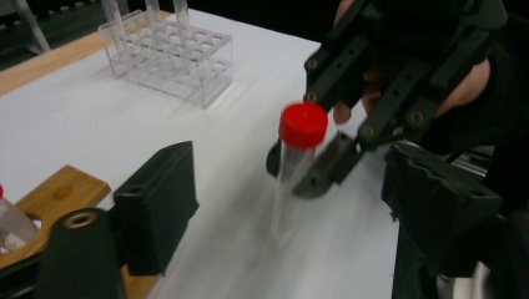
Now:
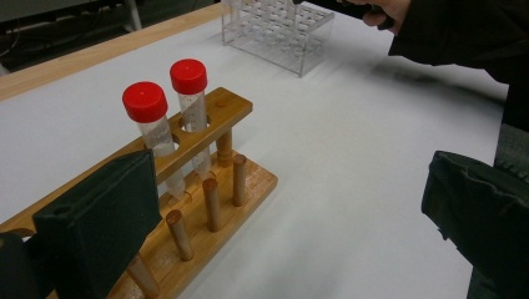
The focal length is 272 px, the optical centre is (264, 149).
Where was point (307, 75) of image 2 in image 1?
[213, 104]
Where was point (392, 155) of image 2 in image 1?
hidden
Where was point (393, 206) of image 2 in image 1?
[306, 254]
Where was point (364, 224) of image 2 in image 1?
[275, 286]
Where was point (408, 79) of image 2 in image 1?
hidden
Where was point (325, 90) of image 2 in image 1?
[232, 120]
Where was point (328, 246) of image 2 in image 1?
out of view
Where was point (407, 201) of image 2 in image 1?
[320, 244]
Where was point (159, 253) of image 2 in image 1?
out of view
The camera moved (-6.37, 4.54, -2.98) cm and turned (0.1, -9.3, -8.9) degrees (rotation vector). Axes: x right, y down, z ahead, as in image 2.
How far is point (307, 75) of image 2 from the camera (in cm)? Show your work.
Match in image 1: (213, 104)
Lens distortion: small
Corrected for the turn = (213, 104) rotated by (-0.1, 9.3, 8.9) degrees = (265, 101)
Disparity in x = 265 − 307 = -42 px
Pixels from centre = 265 − 264 = 1 px
Depth = (focal length × move right − pixels from centre × move ahead) ÷ disparity = (272 × (-6.37) − 1 × (-2.98)) ÷ (-42) = (-1732.64 − (-2.98)) ÷ (-42) = -1729.66 ÷ (-42) = 41.2 cm
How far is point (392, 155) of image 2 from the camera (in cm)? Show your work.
Match in image 1: hidden, so can't triangulate
Depth ≈ 30.6 cm
